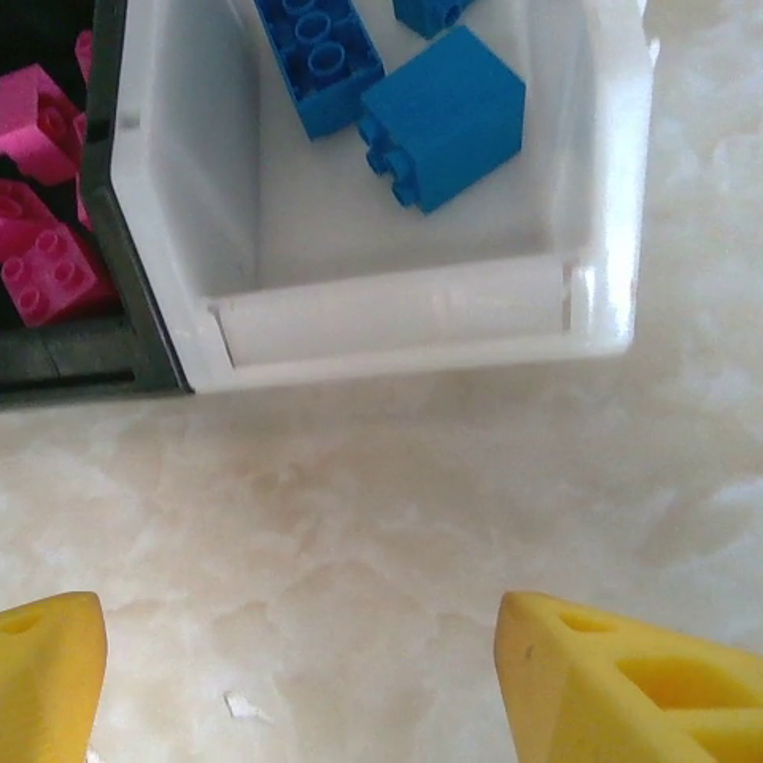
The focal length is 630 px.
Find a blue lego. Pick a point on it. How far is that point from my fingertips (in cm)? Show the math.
Where the fingertips would meet: at (301, 624), depth ≈ 9.3 cm
Blue lego: at (441, 123), depth ≈ 18.2 cm
Ahead = object depth − fingertip depth = 18.2 − 9.3 = 8.9 cm
Right of the fingertips ≈ 4.1 cm
Down from the fingertips ≈ -11.3 cm
Straight-line distance = √(ahead² + right² + down²) = √(8.9² + 4.1² + (-11.3)²) = 15.0 cm
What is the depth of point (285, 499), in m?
0.201
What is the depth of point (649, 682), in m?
0.071
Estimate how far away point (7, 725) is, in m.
0.064
